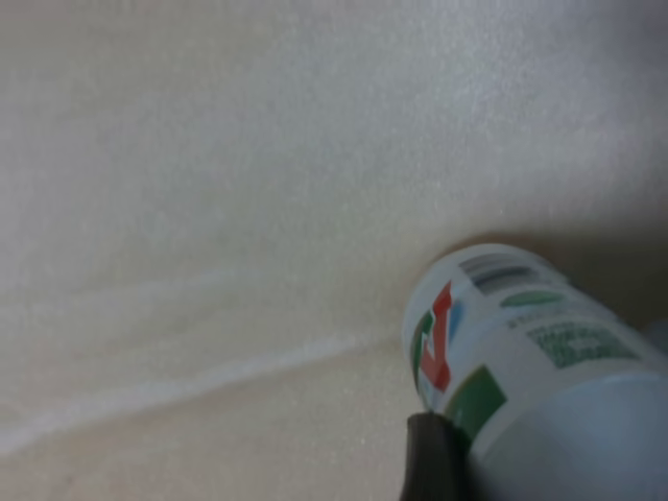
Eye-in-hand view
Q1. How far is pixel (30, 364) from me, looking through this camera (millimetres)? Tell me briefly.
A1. Pixel (30, 364) appears at a camera distance of 206 mm.

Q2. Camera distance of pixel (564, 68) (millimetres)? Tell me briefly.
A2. The camera sees pixel (564, 68) at a depth of 188 mm.

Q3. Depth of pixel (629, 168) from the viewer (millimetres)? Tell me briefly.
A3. Relative to the camera, pixel (629, 168) sits at a depth of 198 mm.

